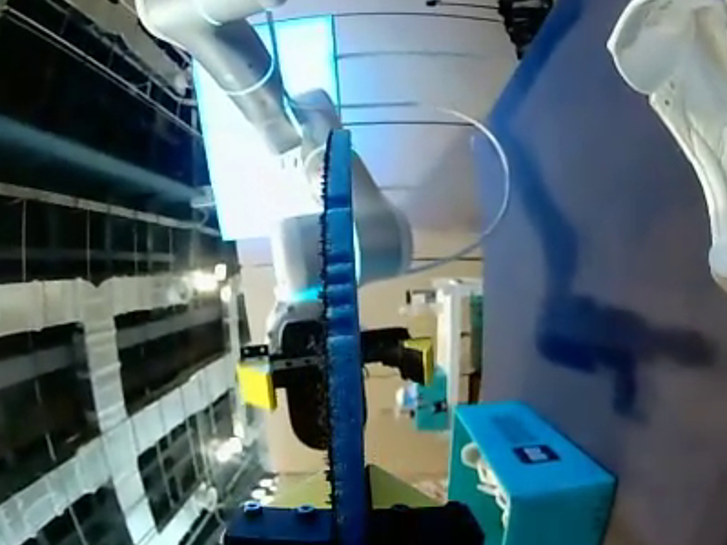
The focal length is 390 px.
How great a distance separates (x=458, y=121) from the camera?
2048 mm

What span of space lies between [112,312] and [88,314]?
1.458 ft

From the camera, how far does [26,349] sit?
127.22 inches

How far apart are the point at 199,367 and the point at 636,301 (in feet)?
23.209

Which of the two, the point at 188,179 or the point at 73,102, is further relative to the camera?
the point at 188,179

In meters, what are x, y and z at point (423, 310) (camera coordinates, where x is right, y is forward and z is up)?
(0.316, 2.003, -0.198)

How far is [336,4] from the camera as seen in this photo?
79.25 inches

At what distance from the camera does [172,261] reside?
6154mm

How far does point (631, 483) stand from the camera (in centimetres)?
29.5

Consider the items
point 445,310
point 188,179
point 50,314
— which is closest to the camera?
point 445,310

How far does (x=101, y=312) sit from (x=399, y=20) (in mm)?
4915

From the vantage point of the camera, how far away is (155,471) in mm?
4863

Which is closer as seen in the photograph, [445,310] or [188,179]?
[445,310]

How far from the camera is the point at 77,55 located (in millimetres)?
3647

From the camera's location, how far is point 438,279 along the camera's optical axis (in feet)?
6.867

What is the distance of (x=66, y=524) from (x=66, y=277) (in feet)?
10.584

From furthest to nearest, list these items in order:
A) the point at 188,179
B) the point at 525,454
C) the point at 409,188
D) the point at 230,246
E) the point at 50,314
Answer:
1. the point at 230,246
2. the point at 188,179
3. the point at 50,314
4. the point at 409,188
5. the point at 525,454

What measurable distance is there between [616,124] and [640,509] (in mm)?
420

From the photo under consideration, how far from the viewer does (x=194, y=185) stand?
6410 mm

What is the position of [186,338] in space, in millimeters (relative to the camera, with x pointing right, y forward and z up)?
(-3183, 6351, -1119)

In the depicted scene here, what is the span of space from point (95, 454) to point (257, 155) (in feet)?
15.298

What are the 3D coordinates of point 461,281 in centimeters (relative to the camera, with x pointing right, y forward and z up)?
(52.4, 201.2, -4.3)

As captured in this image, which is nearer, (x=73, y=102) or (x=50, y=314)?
(x=50, y=314)
